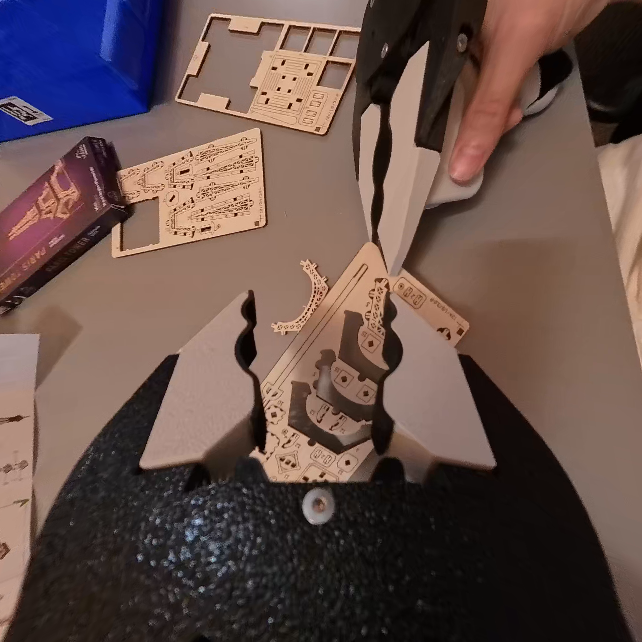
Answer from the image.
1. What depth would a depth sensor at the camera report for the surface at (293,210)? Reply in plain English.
22.3cm from the camera.
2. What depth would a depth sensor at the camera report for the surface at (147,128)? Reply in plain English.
27.3cm from the camera.
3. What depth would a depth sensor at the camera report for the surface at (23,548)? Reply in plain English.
25.4cm from the camera.
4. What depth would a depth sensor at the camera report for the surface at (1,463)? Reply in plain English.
25.4cm from the camera.
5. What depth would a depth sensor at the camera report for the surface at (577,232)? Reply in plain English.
17.0cm from the camera.
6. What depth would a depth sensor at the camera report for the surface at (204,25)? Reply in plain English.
26.5cm from the camera.
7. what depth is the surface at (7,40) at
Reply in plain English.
Roughly 20.3cm from the viewpoint.
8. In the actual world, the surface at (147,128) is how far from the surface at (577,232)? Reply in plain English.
Approximately 38.0cm.
